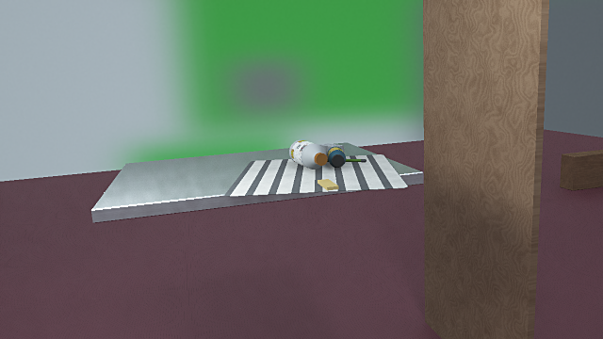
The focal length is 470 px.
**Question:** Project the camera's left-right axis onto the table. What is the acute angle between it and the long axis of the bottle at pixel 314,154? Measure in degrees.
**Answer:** 69 degrees.

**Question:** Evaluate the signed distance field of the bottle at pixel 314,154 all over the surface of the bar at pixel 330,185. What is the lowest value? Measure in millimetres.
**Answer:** 100 millimeters.

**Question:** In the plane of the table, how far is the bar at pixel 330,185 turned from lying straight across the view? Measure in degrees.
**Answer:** 76 degrees.

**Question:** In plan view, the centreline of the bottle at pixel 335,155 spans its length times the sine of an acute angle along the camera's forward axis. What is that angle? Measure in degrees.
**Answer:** 90 degrees.

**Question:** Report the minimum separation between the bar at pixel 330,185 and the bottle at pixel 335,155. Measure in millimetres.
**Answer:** 121 millimeters.

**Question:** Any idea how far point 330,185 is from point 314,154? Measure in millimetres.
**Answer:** 178 millimeters.

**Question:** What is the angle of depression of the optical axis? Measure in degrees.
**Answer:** 12 degrees.

